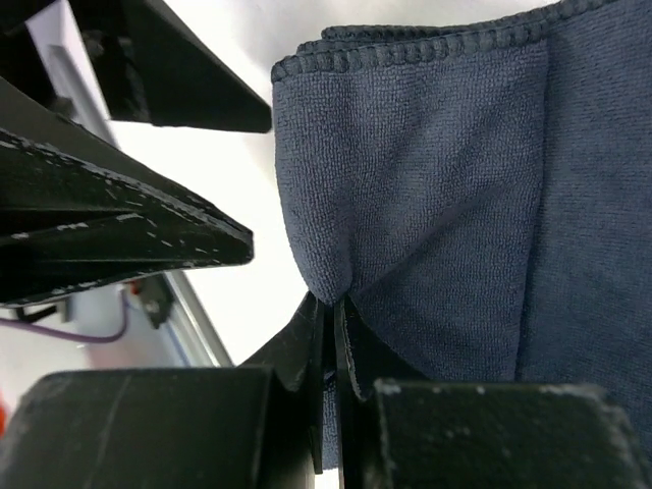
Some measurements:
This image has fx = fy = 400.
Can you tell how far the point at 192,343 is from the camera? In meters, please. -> Approximately 0.389 meters.
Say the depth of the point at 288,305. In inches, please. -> Approximately 10.7 inches.
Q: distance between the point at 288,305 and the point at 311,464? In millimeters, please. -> My estimate is 203 millimeters.
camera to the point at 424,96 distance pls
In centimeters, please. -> The camera is 11.6 centimeters from the point at 424,96.
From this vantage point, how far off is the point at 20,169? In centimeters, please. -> Maybe 10.0 centimeters.
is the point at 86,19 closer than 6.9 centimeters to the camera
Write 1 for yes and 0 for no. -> 0
